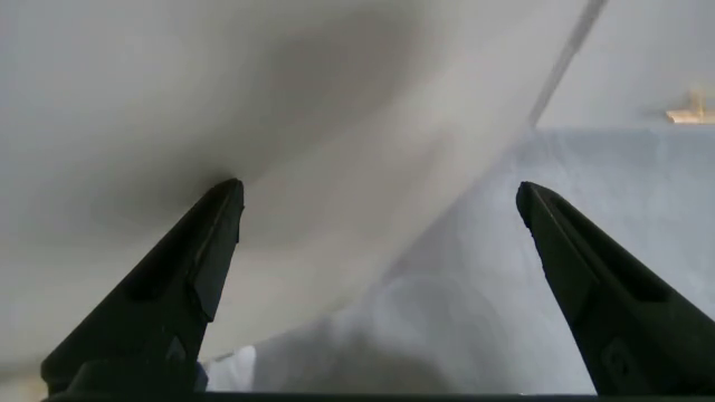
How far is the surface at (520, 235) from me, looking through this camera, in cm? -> It's 68.2 cm away.
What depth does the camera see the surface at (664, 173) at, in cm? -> Around 63.8 cm.
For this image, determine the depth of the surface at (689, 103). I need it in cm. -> Roughly 43.7 cm from the viewpoint.
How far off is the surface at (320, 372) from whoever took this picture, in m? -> Looks like 0.729 m.
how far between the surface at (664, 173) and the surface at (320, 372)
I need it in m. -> About 0.732 m apart.
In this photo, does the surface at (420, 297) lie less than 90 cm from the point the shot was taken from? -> yes
